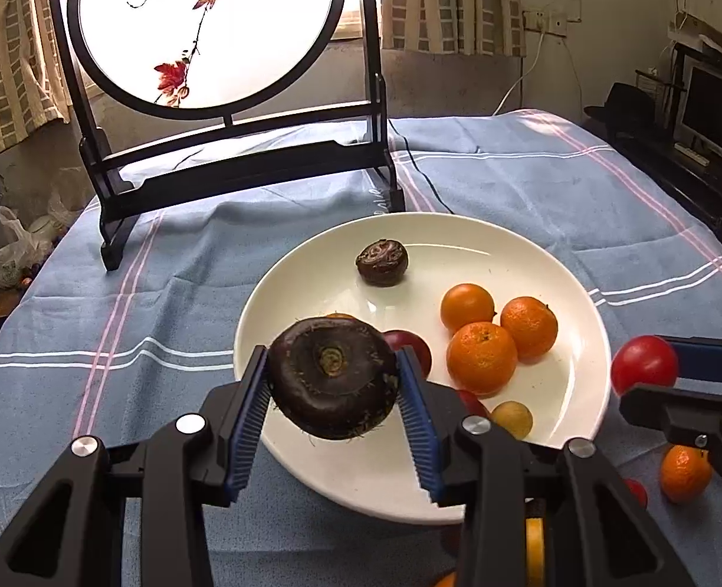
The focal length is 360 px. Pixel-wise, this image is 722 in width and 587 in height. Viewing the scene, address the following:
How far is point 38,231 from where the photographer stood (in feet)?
2.711

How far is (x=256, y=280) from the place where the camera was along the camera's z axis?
32.2 cm

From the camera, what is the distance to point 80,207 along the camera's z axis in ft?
3.064

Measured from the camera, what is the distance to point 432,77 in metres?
0.967

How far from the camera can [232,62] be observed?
1.005ft

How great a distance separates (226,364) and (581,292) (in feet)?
0.897

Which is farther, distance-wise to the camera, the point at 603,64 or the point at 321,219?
the point at 603,64

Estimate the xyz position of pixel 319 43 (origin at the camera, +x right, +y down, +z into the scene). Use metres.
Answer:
(-0.040, -0.267, 0.322)

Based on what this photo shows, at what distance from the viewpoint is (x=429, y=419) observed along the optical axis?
0.086 meters

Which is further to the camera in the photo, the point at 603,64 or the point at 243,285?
the point at 603,64

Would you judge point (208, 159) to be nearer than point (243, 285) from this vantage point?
No

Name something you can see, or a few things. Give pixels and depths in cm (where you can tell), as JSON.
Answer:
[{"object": "big water chestnut", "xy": [331, 377]}, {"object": "small yellow fruit", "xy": [512, 420], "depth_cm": 18.2}]

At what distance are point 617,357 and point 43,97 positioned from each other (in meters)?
1.200

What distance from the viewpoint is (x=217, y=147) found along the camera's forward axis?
55.3 cm

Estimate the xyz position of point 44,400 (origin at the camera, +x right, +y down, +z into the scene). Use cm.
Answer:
(-26.2, 9.9, 20.8)

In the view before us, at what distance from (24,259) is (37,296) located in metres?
0.771

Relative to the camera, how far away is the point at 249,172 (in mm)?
392

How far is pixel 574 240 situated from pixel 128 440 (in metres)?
0.441
